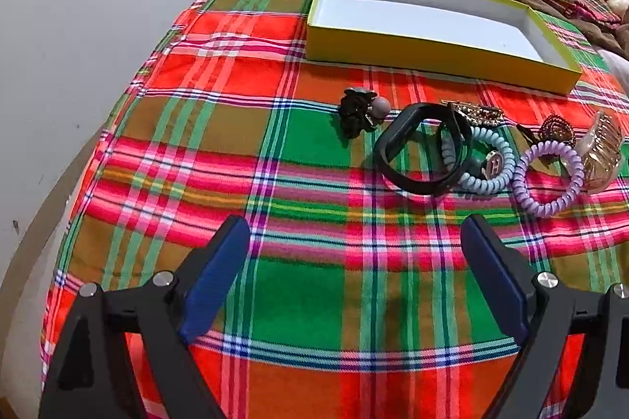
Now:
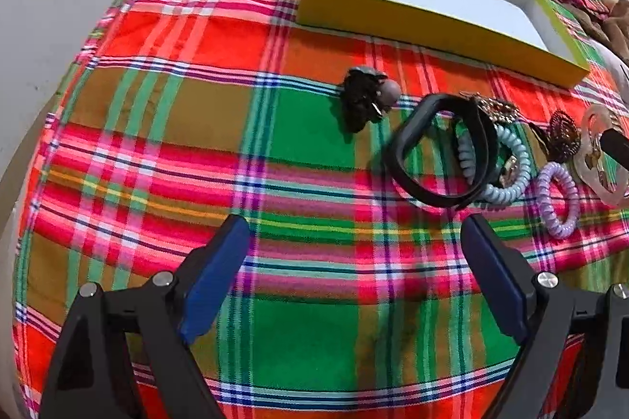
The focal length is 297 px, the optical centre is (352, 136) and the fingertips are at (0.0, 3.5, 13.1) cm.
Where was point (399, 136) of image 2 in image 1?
[383, 138]
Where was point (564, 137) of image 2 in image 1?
[556, 136]
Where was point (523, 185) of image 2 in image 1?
[507, 176]
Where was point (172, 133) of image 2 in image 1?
[206, 143]
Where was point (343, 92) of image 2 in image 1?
[340, 108]
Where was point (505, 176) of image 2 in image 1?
[487, 170]
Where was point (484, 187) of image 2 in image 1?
[463, 176]
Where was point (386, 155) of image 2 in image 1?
[376, 155]
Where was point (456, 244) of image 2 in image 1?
[439, 227]
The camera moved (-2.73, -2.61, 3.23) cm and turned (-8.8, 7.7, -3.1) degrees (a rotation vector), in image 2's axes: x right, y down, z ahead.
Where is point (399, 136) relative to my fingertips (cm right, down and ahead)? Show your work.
Same point in image 1: (383, 138)
Lens distortion: small
Without the rotation = (383, 138) rotated by (8.8, -7.7, 3.1) degrees = (344, 93)
Parallax in x = 344 − 399 = -55 px
Pixels from centre = 344 − 352 = -8 px
Depth = (focal length × move right − pixels from centre × move ahead) / parallax = (297 × (-2.73) − (-8) × 3.23) / (-55) = (-810.81 − (-25.84)) / (-55) = -784.97 / (-55) = 14.3 cm
Right of the camera = (x − centre x) × depth / focal length = (399 − 352) × 14.3 / 297 = 2.3 cm
Down from the camera = (y − centre y) × depth / focal length = (136 − 136) × 14.3 / 297 = 0.0 cm
From the fingertips = (right, down, depth) − fingertips = (2.3, 0.0, 14.3) − (0.0, 3.5, 13.1) = (2.3, -3.5, 1.2) cm
Between the fingers? no
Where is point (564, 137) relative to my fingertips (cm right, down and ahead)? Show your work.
Same point in image 1: (556, 136)
Lens distortion: too large to triangulate
Depth by eye ≈ 19.1 cm
Right of the camera ≈ 16.7 cm
Down from the camera ≈ 0.1 cm
From the fingertips = (right, down, depth) − fingertips = (16.7, 0.1, 19.1) − (0.0, 3.5, 13.1) = (16.7, -3.4, 6.0) cm
Between the fingers? no
